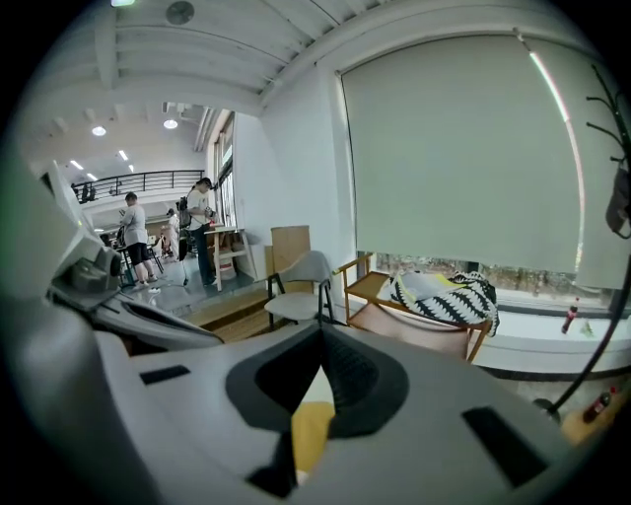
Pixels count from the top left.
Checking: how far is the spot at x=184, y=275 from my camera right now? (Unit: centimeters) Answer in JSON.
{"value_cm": 187.8}
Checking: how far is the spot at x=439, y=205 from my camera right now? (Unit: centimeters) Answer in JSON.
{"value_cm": 79.5}
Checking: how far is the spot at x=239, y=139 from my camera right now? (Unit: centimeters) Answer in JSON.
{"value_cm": 211.5}
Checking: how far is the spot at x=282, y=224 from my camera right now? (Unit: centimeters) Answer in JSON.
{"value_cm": 163.1}
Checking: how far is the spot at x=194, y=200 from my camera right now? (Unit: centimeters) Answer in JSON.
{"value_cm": 164.4}
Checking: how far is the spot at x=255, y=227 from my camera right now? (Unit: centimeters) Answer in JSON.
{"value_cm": 211.0}
